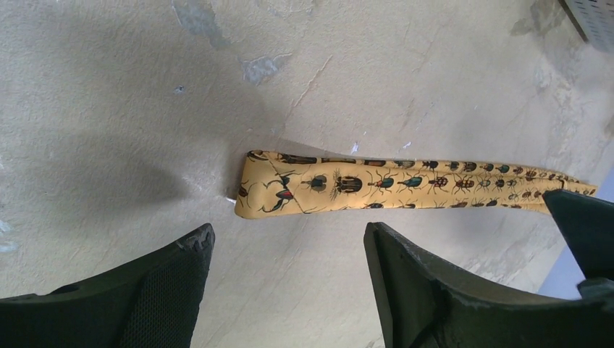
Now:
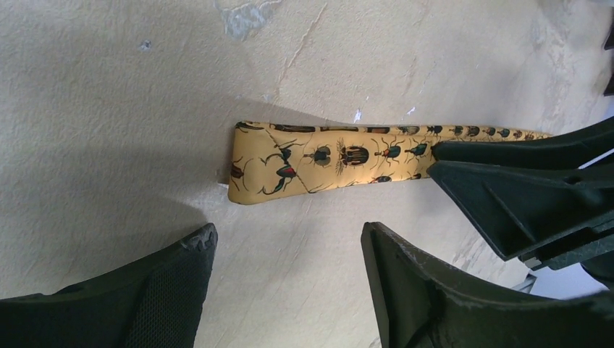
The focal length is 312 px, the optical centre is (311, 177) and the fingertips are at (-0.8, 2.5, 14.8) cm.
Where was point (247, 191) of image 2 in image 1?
[249, 208]
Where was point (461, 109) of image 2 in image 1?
[458, 144]
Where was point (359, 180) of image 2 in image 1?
[352, 205]
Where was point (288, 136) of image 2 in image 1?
[288, 167]
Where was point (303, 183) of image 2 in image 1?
[299, 205]
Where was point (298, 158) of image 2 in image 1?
[296, 184]
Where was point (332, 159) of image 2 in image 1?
[327, 186]
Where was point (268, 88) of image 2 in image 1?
[276, 123]
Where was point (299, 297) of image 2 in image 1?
[290, 302]
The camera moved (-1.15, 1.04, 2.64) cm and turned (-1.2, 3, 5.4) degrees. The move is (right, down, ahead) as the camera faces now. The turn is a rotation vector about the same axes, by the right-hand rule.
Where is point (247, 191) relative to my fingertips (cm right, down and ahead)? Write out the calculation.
In image 1: (249, 208)
Lens distortion: small
Without the rotation = (249, 208) rotated by (1.2, -3, -5.4) degrees = (235, 208)
Disparity in y = 208 − 191 = 17 px
Pixels from centre = 208 − 177 = 31 px
Depth = (focal length × move down − pixels from centre × move ahead) ÷ disparity = (312 × 1.04 − 31 × 2.64) ÷ 17 = (324.48 − 81.84) ÷ 17 = 242.64 ÷ 17 = 14.3 cm
Right of the camera = (x − centre x) × depth ÷ focal length = (247 − 311) × 14.3 ÷ 312 = -2.9 cm
Down from the camera = (y − centre y) × depth ÷ focal length = (191 − 177) × 14.3 ÷ 312 = 0.6 cm
From the fingertips = (right, down, depth) − fingertips = (-2.9, 0.6, 14.3) − (-0.8, 2.5, 14.8) = (-2.1, -1.9, -0.5) cm
Is that point where the fingertips would close? maybe
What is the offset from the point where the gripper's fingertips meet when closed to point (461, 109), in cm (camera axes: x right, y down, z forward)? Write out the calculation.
In image 1: (458, 144)
Lens distortion: small
Without the rotation = (458, 144) rotated by (1.2, -3, -5.4) degrees = (435, 126)
Disparity in x = 435 − 461 = -26 px
Pixels from centre = 435 − 311 = 124 px
Depth = (focal length × move right − pixels from centre × move ahead) ÷ disparity = (312 × (-1.15) − 124 × 2.64) ÷ (-26) = (-358.8 − 327.36) ÷ (-26) = -686.16 ÷ (-26) = 26.4 cm
Right of the camera = (x − centre x) × depth ÷ focal length = (461 − 311) × 26.4 ÷ 312 = 12.7 cm
Down from the camera = (y − centre y) × depth ÷ focal length = (109 − 177) × 26.4 ÷ 312 = -5.8 cm
From the fingertips = (right, down, depth) − fingertips = (12.7, -5.8, 26.4) − (-0.8, 2.5, 14.8) = (13.5, -8.3, 11.6) cm
Is that point where the fingertips would close? no
